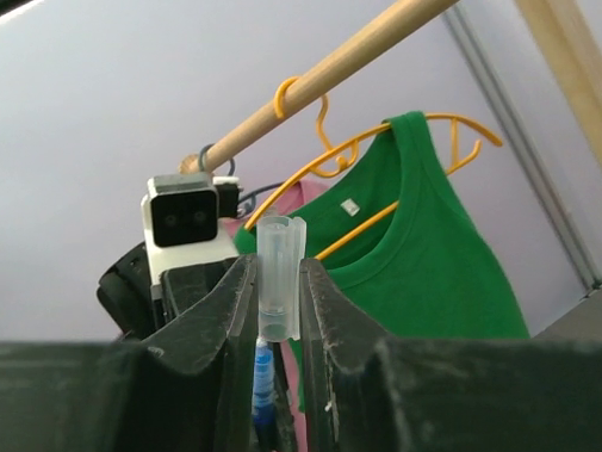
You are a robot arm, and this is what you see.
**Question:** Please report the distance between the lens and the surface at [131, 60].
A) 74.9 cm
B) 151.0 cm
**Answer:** A

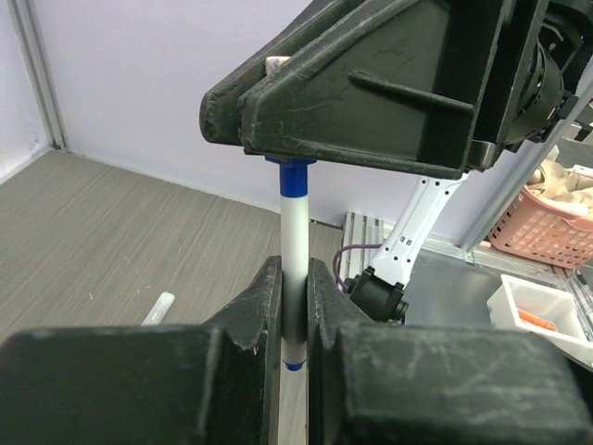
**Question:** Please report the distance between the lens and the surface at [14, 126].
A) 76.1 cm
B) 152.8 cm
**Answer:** A

